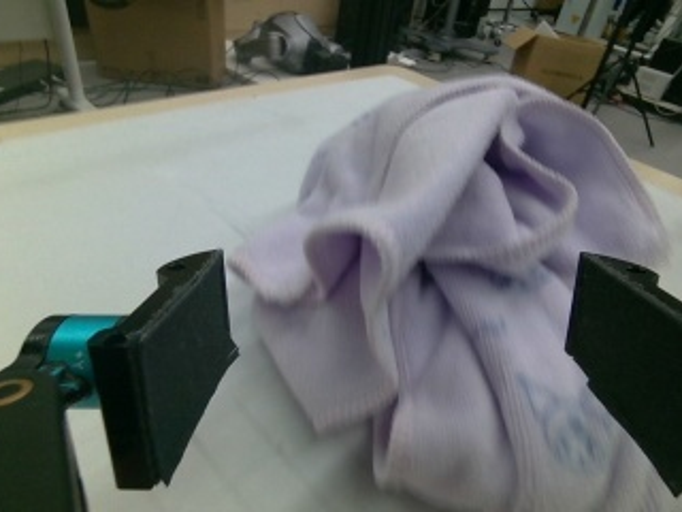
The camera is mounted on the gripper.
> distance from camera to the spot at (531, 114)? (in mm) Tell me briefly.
I'd estimate 172 mm.
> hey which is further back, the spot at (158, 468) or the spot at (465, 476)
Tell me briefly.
The spot at (465, 476) is the farther one.
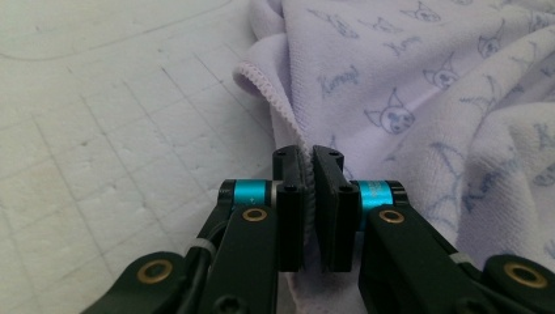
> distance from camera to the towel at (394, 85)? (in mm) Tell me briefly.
I'd estimate 150 mm.
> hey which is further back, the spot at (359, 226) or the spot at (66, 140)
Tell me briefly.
The spot at (66, 140) is the farther one.
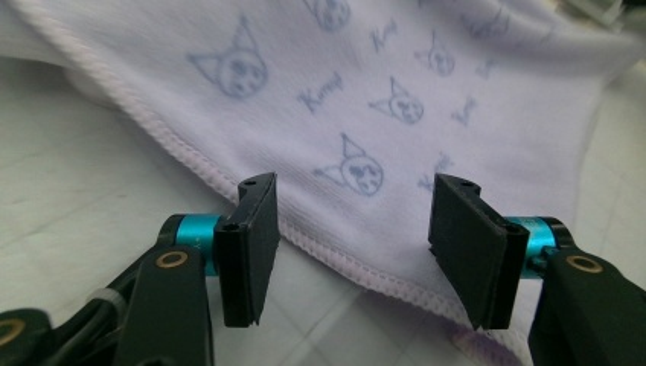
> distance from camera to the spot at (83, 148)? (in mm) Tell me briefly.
I'd estimate 116 mm.
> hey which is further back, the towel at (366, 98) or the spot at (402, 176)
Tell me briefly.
The towel at (366, 98) is the farther one.
